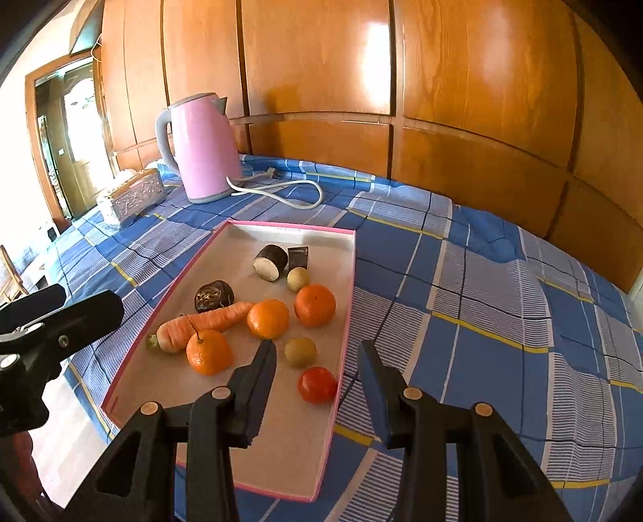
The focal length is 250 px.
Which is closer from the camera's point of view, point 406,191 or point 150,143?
point 406,191

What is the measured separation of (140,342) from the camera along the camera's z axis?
18.7cm

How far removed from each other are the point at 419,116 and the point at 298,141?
0.283 metres

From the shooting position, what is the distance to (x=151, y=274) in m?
0.305

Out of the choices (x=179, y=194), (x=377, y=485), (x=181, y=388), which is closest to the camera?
(x=377, y=485)

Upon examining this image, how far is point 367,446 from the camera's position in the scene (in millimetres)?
150

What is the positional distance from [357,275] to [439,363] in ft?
0.469

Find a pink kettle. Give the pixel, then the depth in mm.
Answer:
[200, 146], 410 mm

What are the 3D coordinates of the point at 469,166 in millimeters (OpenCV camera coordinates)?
(300, -221, 378)

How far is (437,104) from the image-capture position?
0.332 m

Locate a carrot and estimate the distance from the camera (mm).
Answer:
[200, 321], 209 mm

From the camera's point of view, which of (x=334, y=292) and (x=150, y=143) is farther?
(x=150, y=143)

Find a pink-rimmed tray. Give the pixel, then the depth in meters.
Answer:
(289, 229), 0.332 meters

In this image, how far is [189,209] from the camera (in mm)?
468

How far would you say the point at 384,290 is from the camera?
0.277 m

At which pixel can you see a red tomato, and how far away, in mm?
[317,384], 170 mm

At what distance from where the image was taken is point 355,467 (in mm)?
138

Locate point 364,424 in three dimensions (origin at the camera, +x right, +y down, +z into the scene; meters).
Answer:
(0.037, 0.111, 0.165)

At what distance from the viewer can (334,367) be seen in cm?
20.2

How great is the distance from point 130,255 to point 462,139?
656 mm

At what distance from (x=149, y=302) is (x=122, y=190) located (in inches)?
14.88

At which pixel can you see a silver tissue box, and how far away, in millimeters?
[131,197], 450 millimeters
